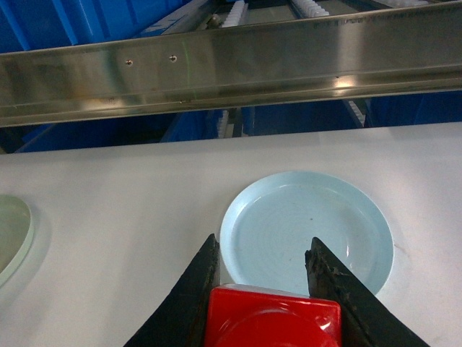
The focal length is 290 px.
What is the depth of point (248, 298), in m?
0.070
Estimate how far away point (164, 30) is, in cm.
36.8
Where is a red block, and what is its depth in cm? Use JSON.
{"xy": [273, 319], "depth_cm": 6.4}
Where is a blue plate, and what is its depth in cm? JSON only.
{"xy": [307, 231], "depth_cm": 33.5}
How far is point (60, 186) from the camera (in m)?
0.444
